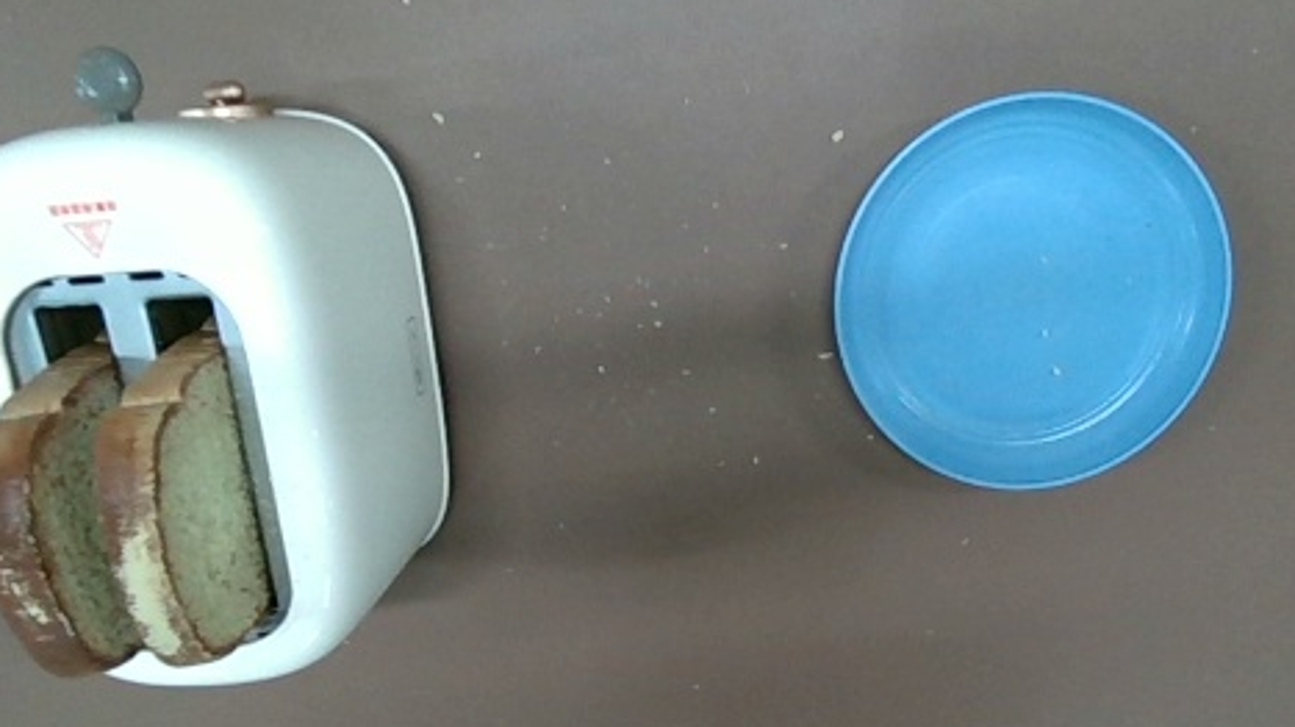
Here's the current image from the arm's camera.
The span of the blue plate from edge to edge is 19.6 cm.
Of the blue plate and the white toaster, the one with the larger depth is the blue plate.
